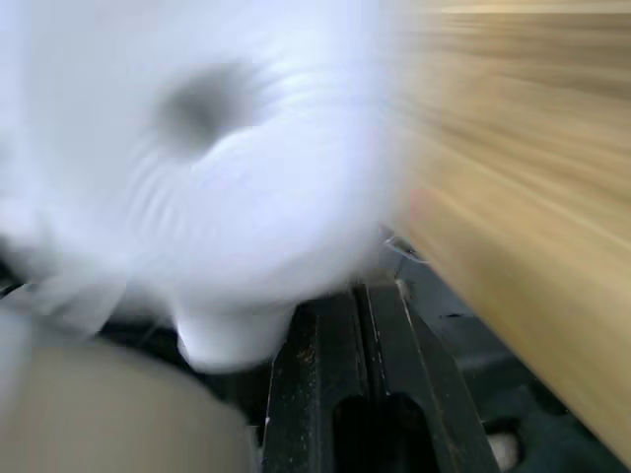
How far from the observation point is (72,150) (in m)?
0.075

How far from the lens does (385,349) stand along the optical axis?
0.197ft

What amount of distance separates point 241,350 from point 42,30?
2.72 inches

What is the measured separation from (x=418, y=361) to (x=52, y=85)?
0.271 feet

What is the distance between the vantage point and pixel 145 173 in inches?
2.89

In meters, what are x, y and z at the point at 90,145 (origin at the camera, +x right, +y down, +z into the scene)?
(-0.044, -0.017, 0.074)

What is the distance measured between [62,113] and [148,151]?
18 mm

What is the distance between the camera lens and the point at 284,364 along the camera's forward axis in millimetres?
62

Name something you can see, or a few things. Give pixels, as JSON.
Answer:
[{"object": "heater", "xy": [228, 168]}]

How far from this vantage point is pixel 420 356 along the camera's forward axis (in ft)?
0.198

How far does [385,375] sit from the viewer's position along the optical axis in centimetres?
5.7

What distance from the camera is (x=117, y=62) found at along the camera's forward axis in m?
0.071

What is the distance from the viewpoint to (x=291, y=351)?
6.3cm

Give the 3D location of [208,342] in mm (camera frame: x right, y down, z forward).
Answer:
(-19, 20, 69)
